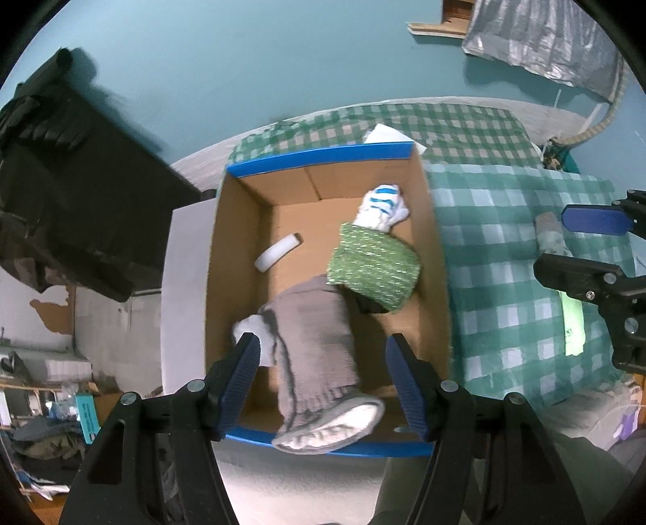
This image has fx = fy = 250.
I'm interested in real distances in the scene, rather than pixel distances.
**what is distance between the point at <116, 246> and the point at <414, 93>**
The distance separating the point at <116, 246> and the point at <414, 93> is roughly 1133 millimeters.

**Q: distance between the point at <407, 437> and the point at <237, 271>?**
Measured point to point, the point at <407, 437> and the point at <237, 271> are 266 millimeters apart.

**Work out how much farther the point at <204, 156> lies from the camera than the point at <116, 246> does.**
The depth offset of the point at <204, 156> relative to the point at <116, 246> is 273 millimeters.

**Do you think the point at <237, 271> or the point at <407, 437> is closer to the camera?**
Checking the point at <237, 271> against the point at <407, 437>, the one with less depth is the point at <407, 437>.

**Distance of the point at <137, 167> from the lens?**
The point at <137, 167> is at a depth of 670 millimeters.

